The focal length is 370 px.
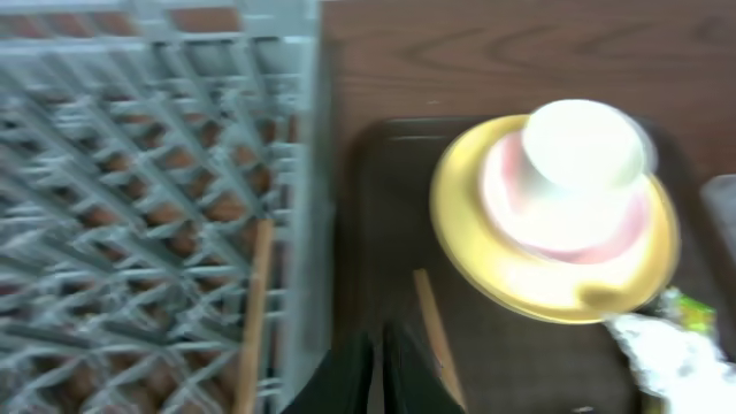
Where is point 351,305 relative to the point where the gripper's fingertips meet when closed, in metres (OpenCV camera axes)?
(-0.014, 0.039, 0.185)

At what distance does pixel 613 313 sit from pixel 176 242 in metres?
0.34

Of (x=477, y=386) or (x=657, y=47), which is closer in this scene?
(x=477, y=386)

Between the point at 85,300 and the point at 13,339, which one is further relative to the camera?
the point at 85,300

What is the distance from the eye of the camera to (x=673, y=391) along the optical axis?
0.718ft

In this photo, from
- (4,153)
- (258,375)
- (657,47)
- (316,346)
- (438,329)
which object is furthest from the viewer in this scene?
(657,47)

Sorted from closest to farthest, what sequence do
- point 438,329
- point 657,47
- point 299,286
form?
point 299,286 → point 438,329 → point 657,47

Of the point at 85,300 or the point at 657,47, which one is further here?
the point at 657,47

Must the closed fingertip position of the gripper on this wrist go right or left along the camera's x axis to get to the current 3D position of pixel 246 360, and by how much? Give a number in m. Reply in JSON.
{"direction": "left", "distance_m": 0.083}

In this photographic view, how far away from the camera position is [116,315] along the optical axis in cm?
26.9

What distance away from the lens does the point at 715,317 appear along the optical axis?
272 millimetres

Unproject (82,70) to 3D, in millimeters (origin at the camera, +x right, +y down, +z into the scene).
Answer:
(-285, -135, 363)

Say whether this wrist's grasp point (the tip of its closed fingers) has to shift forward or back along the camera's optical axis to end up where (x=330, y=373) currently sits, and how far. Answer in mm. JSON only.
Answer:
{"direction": "back", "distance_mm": 30}

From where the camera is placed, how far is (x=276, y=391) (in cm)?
24.7

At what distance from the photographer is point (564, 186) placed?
0.751ft

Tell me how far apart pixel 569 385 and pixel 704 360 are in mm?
77

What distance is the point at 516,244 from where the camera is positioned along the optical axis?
271 mm

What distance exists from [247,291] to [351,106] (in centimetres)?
20.6

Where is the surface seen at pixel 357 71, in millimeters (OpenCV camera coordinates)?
(-15, -147, 403)

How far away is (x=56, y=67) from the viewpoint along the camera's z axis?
35.8 centimetres

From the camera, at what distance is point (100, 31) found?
1.102 feet

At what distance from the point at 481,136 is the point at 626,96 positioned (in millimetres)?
176

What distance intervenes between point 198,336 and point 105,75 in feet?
0.93

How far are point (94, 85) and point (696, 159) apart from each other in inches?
23.11

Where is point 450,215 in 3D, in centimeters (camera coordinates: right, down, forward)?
(6.4, 0.6, 30.4)

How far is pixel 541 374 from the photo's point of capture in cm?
25.8

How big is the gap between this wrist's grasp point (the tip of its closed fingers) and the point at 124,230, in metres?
0.19
